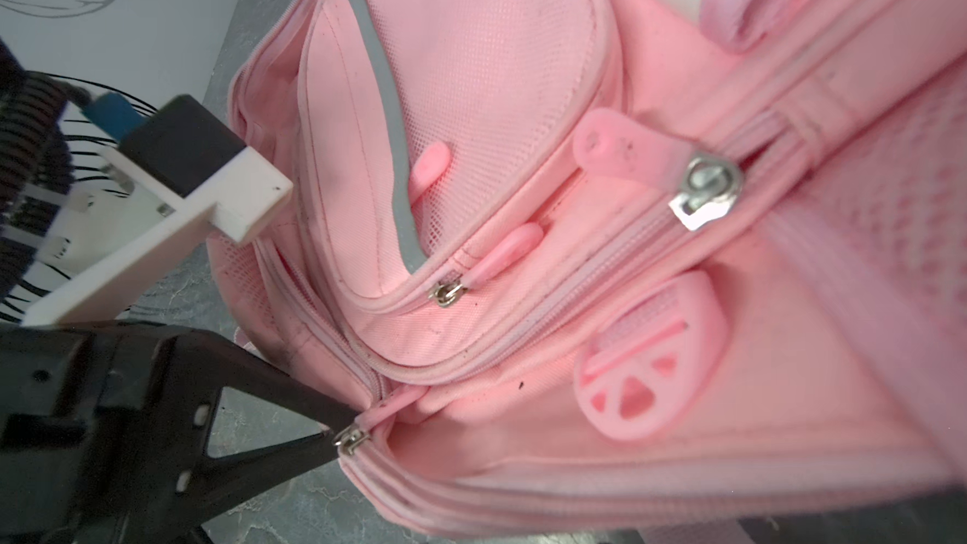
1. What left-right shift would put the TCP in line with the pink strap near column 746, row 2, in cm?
Should be 4.3cm right.
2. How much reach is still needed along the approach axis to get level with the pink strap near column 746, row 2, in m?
0.025m from the fingertips.
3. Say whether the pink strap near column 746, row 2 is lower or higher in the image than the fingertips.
The pink strap near column 746, row 2 is higher in the image.
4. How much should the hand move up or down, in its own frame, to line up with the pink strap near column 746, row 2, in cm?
It's 10.4cm up.
